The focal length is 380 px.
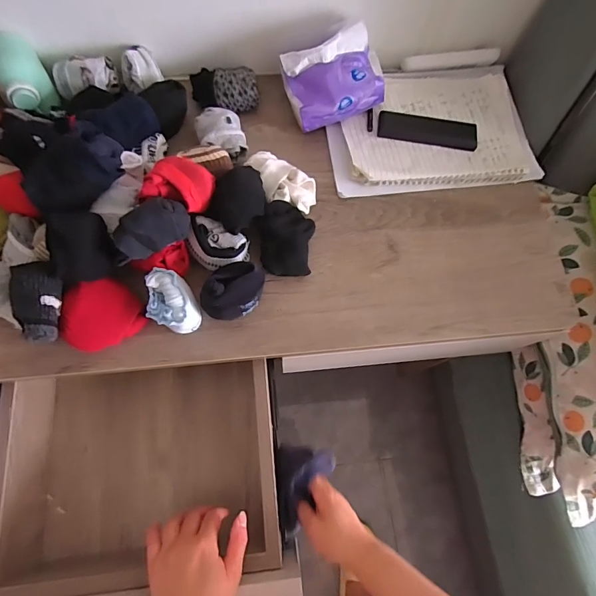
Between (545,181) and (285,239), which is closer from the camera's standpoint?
(285,239)

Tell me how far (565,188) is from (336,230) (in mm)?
369

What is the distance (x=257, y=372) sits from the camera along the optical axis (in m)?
0.494

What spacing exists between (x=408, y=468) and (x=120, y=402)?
876 millimetres

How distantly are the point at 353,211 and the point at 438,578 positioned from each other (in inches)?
40.73

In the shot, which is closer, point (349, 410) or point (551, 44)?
point (551, 44)

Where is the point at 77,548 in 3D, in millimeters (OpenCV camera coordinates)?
(-281, 319, 487)

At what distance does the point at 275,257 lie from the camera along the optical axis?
453 millimetres

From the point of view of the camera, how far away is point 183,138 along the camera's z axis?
20.64 inches

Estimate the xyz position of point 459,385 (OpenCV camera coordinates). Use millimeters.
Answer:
(351, 190, 832)

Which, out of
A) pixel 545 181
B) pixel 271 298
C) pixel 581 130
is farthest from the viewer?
pixel 545 181

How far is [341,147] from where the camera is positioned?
0.537 meters

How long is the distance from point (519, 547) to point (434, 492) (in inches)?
15.58

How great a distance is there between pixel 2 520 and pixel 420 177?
2.138ft

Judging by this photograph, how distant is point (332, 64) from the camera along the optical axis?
0.488m

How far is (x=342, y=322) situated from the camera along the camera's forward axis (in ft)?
1.558

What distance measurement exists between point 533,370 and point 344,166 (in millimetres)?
446

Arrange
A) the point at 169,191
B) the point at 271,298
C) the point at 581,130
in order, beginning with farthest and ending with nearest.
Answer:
the point at 581,130
the point at 271,298
the point at 169,191

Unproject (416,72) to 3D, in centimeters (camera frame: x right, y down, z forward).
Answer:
(17.7, -33.6, 57.1)

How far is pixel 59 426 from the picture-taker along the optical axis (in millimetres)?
534

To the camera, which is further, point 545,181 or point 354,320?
point 545,181

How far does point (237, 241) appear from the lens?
1.454ft

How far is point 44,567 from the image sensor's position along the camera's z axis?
1.521 ft
